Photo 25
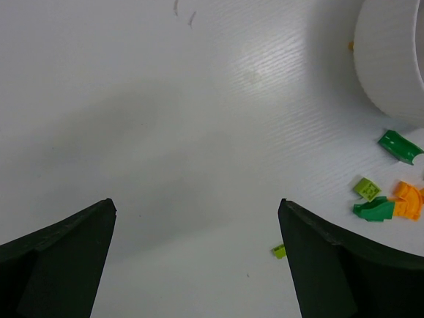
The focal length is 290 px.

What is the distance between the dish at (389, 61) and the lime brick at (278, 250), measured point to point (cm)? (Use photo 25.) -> They're about 19.7 cm apart.
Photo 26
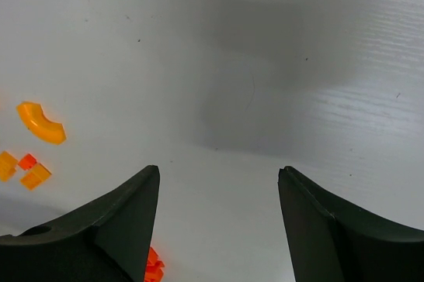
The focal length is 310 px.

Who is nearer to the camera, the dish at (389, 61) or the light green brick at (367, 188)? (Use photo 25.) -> That would be the dish.
